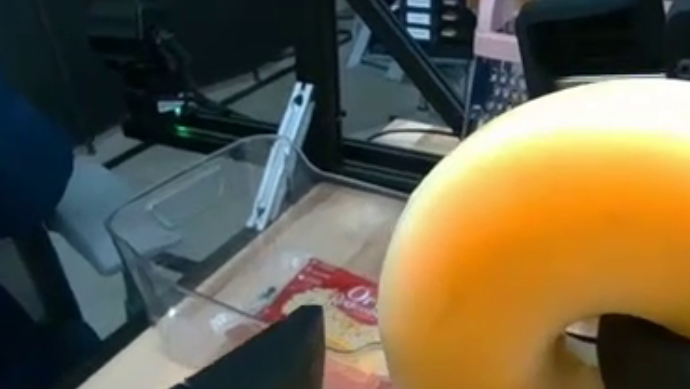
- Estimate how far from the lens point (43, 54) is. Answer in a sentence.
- Seen from the camera, point (43, 54) lies at a depth of 222.0 centimetres.
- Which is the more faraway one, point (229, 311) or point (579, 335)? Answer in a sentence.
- Depth comparison of point (229, 311) and point (579, 335): the farther is point (229, 311).
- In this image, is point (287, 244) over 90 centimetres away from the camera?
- Nope
